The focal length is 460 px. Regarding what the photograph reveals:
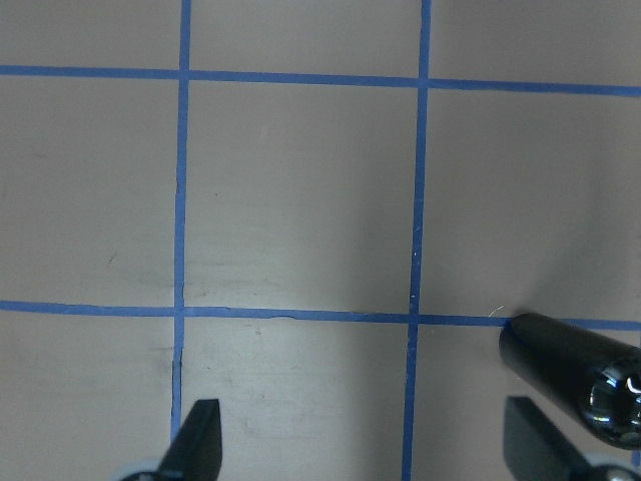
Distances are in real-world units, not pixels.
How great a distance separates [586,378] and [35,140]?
0.536 metres

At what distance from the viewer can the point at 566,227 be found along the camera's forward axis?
1.548 ft

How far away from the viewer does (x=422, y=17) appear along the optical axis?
0.463 meters

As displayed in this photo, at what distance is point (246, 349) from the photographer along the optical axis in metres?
0.477

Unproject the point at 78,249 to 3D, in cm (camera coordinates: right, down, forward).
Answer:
(-25.1, 1.0, 47.2)

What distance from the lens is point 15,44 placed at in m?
0.463

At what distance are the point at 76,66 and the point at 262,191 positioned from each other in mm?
225

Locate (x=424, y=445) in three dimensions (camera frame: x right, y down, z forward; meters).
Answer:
(0.103, 0.214, 0.481)

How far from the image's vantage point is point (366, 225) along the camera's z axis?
47.2 centimetres

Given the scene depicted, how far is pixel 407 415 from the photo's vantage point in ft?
1.575

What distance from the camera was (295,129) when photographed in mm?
468

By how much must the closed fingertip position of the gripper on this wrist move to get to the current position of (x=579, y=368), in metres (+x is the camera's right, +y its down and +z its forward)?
(0.174, 0.035, 0.177)

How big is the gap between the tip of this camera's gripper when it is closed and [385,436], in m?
0.356

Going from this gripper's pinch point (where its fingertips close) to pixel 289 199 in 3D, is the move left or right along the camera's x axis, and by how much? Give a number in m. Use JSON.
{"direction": "left", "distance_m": 0.047}

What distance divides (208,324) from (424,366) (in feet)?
0.741

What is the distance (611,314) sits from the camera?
1.563ft

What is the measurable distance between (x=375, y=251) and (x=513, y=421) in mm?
338

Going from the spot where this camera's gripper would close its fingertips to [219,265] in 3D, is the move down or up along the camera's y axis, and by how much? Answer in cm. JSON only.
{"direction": "up", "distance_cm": 3.3}

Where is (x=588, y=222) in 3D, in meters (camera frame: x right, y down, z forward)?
(0.269, -0.017, 0.472)

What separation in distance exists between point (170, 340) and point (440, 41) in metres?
0.408

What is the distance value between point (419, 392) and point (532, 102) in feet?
1.038

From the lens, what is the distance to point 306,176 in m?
0.470
